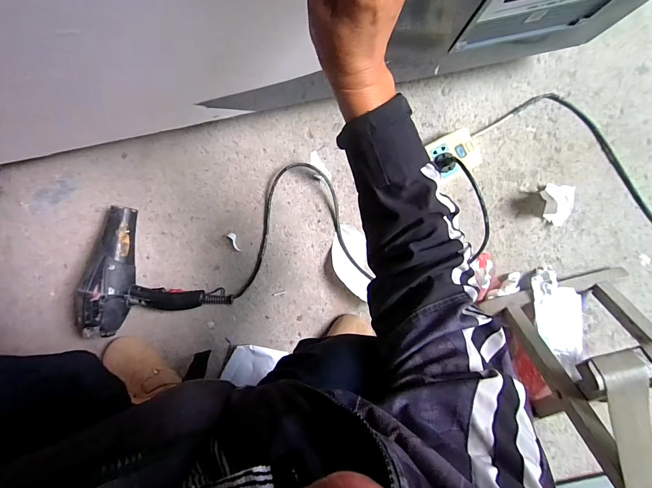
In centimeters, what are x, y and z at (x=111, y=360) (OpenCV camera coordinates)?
(-39.8, 21.6, 60.6)

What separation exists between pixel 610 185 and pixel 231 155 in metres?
0.722

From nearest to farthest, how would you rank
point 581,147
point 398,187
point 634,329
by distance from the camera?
point 398,187 < point 634,329 < point 581,147

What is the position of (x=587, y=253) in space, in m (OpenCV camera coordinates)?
(0.506, 0.018, 0.633)

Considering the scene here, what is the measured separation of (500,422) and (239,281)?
0.521m

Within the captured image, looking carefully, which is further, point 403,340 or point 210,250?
point 210,250

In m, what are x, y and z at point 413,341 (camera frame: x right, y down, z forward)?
(0.068, 0.076, 0.255)

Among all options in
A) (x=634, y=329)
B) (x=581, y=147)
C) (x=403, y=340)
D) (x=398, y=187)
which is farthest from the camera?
(x=581, y=147)

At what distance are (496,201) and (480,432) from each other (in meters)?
0.528

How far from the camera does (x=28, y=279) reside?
0.643 m

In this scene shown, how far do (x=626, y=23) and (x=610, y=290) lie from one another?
19.26 inches

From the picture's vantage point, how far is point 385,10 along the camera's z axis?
23.1cm

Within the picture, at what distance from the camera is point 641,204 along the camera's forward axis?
2.041ft

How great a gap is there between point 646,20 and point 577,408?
702 mm

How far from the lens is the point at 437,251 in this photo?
328mm

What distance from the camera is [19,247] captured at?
0.643 meters

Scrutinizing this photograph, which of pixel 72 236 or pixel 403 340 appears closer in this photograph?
pixel 403 340

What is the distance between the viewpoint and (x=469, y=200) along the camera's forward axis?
2.056 ft

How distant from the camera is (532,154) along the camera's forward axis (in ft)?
2.050

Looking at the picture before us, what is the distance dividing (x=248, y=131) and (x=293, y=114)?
94 mm

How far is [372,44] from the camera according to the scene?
252 mm

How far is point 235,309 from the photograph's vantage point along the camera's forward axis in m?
0.649

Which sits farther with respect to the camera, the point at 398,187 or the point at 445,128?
the point at 445,128
